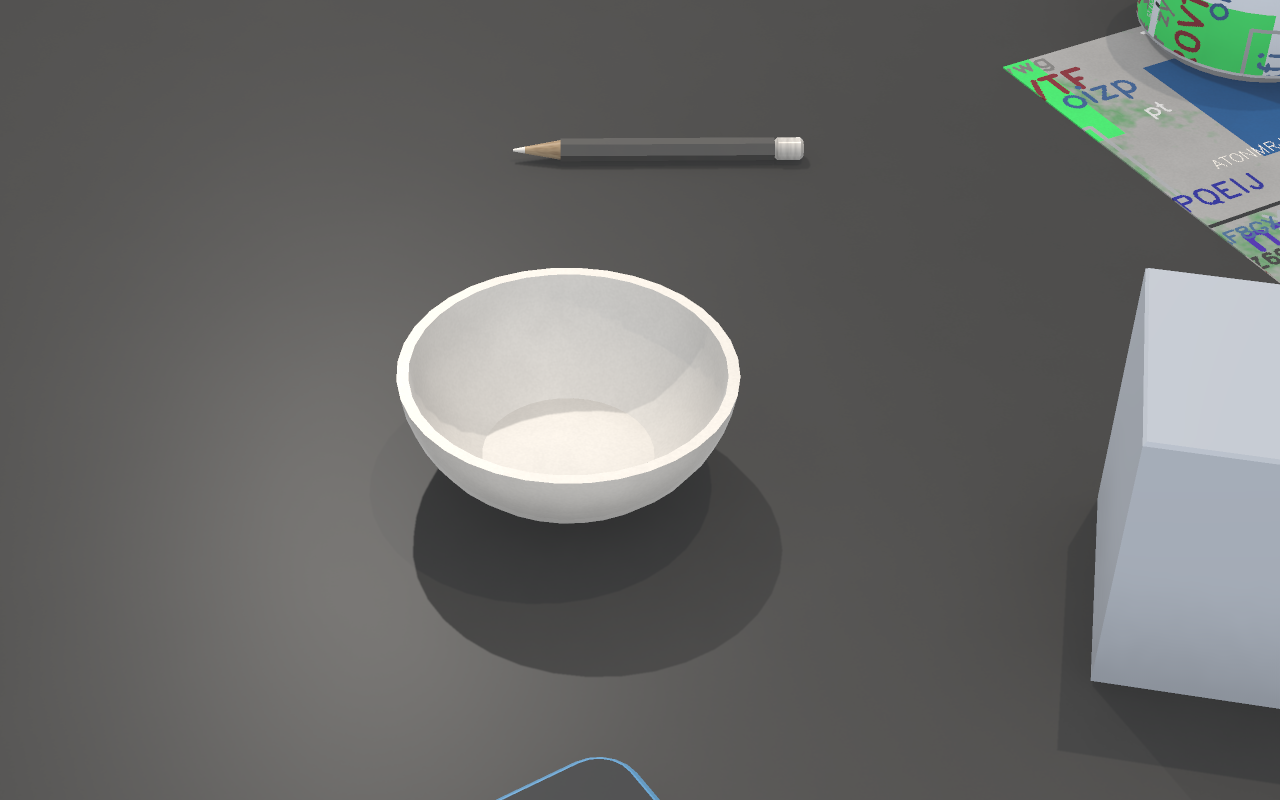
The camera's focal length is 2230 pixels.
Check whether the distance from the camera to the pencil seen at 669,149 is below 50 cm. Reply YES or NO.
Answer:
NO
What's the straight distance from the spot at pixel 1210,429 over to the pencil seen at 669,149, in cm?
Answer:
Approx. 25.1 cm
What distance separates the spot at pixel 604,495 from the camera, in cm?
Answer:
Approx. 53.5 cm
In this picture, how far from the camera is the bowl seen at 568,391, in cm?
Answer:
Approx. 59.9 cm
Measure the straight-line distance from the bowl seen at 568,391 to the spot at pixel 563,499. Measure in cm.
Answer:
Approx. 6.9 cm
What's the range from the camera to the spot at pixel 583,180, in cm?
Answer:
Approx. 68.6 cm
How far does the spot at pixel 563,499 lie from the point of view of this shot, in cm?
Answer:
Approx. 53.4 cm
Which is at a greater distance from the camera, the spot at pixel 1210,429 or the spot at pixel 722,394?
Answer:
The spot at pixel 722,394
